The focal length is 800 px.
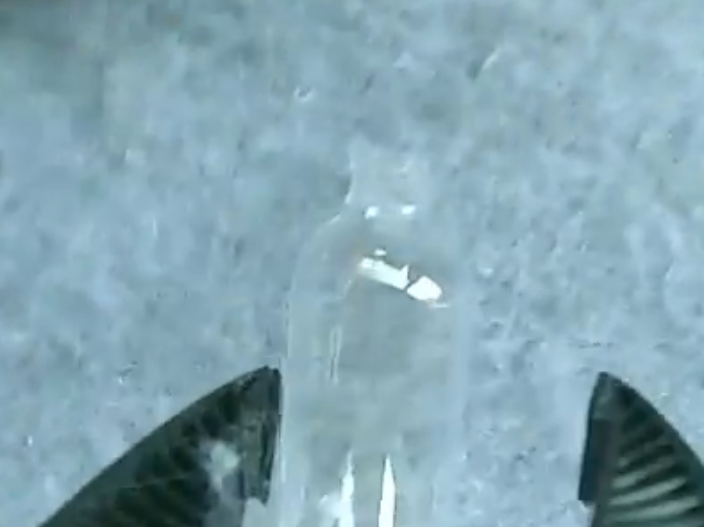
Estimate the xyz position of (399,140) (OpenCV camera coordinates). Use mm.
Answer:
(12, -30, 197)

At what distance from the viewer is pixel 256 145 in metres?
0.19

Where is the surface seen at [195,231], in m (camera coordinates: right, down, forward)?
(-0.038, -0.008, 0.195)

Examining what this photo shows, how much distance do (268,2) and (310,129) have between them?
31 millimetres

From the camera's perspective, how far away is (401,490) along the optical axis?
216 millimetres

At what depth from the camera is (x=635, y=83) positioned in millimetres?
201

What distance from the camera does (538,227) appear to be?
0.676 feet

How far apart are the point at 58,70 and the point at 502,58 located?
105 mm

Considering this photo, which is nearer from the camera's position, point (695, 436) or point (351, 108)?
point (351, 108)

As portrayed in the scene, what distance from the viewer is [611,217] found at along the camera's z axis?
0.681ft

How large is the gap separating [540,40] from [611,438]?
119 millimetres

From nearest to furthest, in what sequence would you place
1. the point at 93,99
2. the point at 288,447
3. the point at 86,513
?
the point at 86,513
the point at 93,99
the point at 288,447

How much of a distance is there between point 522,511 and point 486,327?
0.177 feet

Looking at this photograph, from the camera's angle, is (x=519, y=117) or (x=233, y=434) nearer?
(x=233, y=434)

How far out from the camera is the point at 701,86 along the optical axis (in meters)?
0.20

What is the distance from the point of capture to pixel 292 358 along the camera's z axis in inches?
8.07

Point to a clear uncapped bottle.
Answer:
(363, 420)

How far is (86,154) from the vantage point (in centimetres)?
18.9
